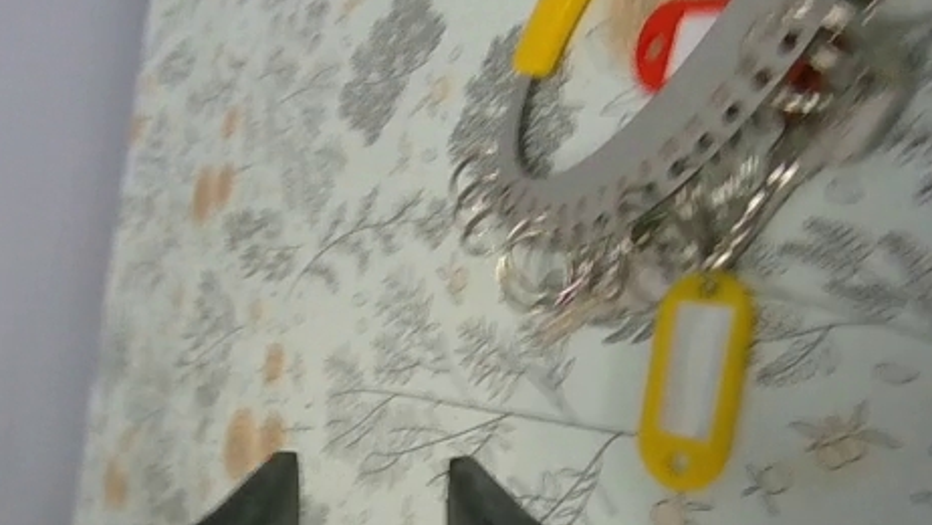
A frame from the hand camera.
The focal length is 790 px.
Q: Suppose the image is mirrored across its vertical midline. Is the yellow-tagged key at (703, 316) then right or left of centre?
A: Left.
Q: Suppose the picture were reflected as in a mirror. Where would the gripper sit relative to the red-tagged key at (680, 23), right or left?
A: Right.
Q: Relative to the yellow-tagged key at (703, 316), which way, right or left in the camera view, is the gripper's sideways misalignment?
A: Left.
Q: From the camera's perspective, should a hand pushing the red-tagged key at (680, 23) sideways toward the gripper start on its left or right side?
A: Right.
